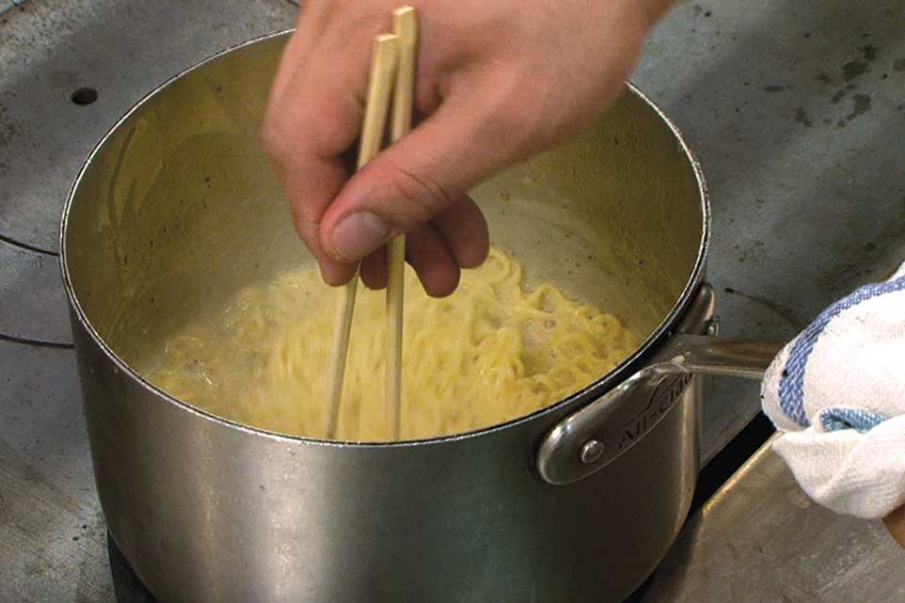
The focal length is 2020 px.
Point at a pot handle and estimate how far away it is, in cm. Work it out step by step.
Pixel: (647, 397)
Opposite edges: (538, 472), (785, 342)
Span in the image = √((785 − 538)² + (472 − 342)²) = 279 px
Physical span ≈ 8.4 cm
Distance = focal length × physical span / span in the image = 2020 × 8.4 / 279 = 60.8 cm
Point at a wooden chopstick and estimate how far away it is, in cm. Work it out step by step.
Pixel: (397, 244)
Opposite edges: (393, 436), (404, 7)
Span in the image = √((404 − 393)² + (436 − 7)²) = 429 px
Physical span ≈ 14.6 cm
Distance = focal length × physical span / span in the image = 2020 × 14.6 / 429 = 68.7 cm
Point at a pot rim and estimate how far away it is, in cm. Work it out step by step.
Pixel: (454, 437)
Opposite edges: (64, 273), (680, 315)
Span in the image = √((680 − 64)² + (315 − 273)²) = 617 px
Physical span ≈ 18.5 cm
Distance = focal length × physical span / span in the image = 2020 × 18.5 / 617 = 60.6 cm
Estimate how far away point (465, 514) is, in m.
0.613
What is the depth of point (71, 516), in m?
0.740
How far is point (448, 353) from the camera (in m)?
0.834
